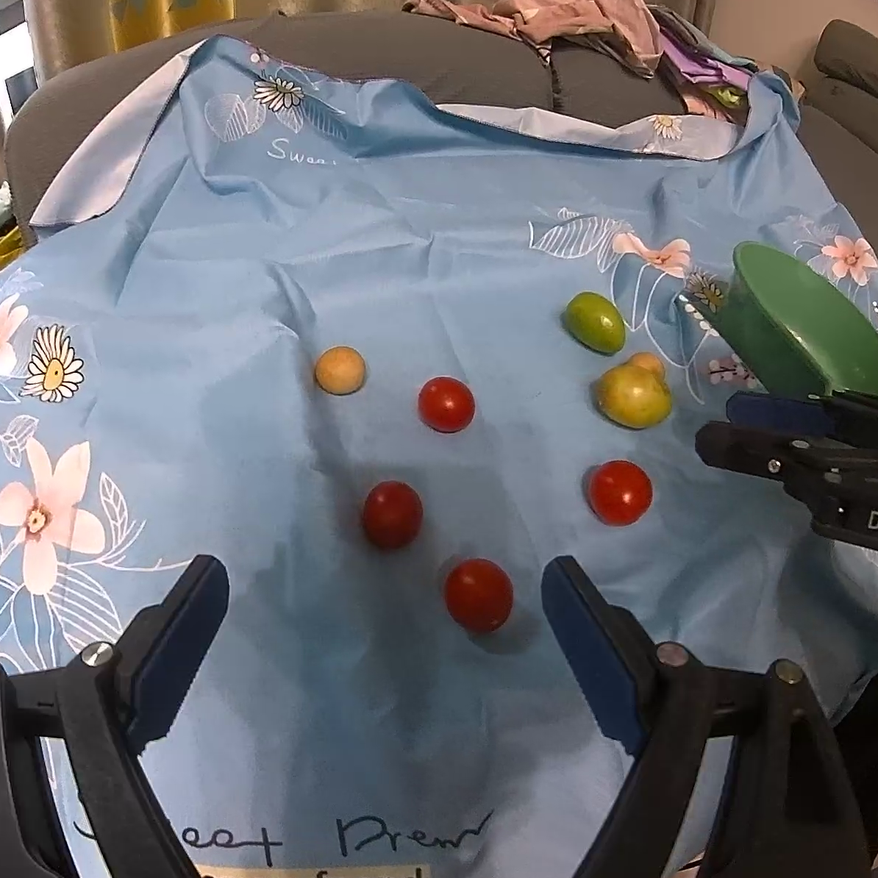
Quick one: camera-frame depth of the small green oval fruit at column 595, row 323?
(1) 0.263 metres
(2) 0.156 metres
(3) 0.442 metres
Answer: 1
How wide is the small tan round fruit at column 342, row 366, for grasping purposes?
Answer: 0.027 metres
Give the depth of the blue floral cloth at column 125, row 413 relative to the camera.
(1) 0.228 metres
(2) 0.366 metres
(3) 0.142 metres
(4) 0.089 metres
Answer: 1
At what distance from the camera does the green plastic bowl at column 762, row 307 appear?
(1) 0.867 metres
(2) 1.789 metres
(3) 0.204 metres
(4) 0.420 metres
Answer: 3
